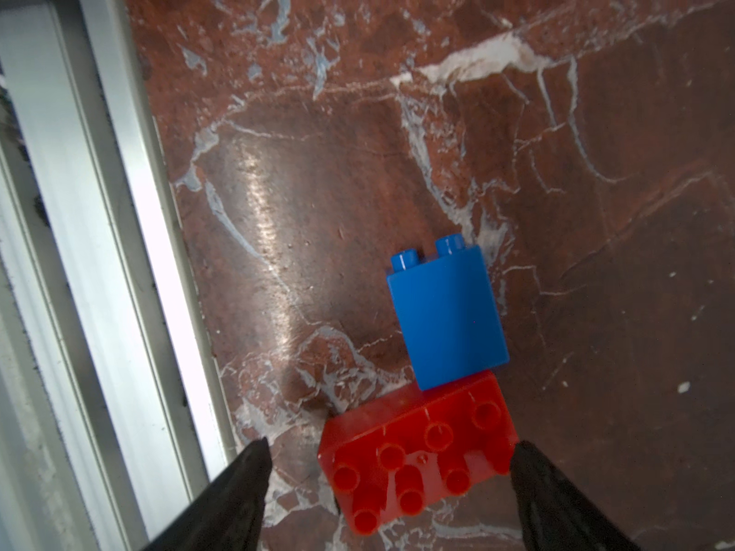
False or true: from the camera, it is false that the square blue brick at column 447, row 315 is left of the metal rail at column 99, row 239?
Answer:
True.
Suppose the metal rail at column 99, row 239 gets towed away from the long red brick at column 418, row 457. Which side of the metal rail at column 99, row 239 is at the back, right or left?
Answer:
Right.
